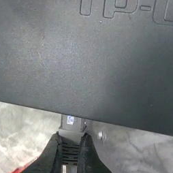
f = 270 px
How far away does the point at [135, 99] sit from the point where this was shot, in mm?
117

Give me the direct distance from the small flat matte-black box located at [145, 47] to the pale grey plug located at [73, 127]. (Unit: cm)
5.5

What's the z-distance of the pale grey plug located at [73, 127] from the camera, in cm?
13.8

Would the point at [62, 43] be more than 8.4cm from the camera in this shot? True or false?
True

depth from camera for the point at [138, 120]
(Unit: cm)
11.8

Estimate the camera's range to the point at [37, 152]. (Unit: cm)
16.1

